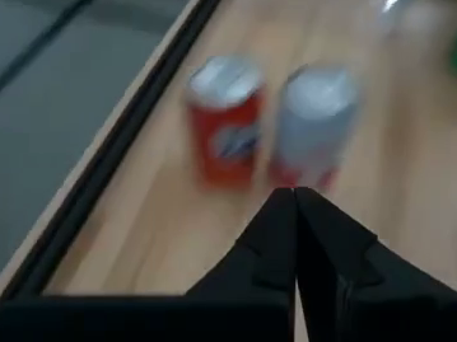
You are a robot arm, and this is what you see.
The width of the red soda can at (225, 85) is 5.3 cm.
